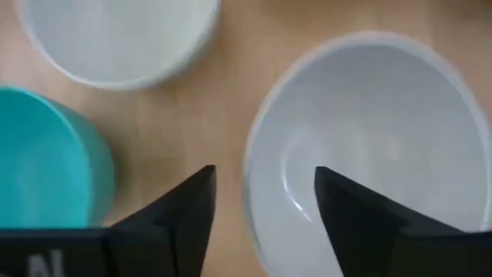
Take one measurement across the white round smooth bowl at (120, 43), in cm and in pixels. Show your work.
True size ≈ 12.2 cm
Opposite edges: (35, 45), (206, 45)
Size in pixels = 206 - 35 = 171 px
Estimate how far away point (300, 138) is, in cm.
19.6
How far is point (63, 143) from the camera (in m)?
0.233
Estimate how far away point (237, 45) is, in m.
0.228
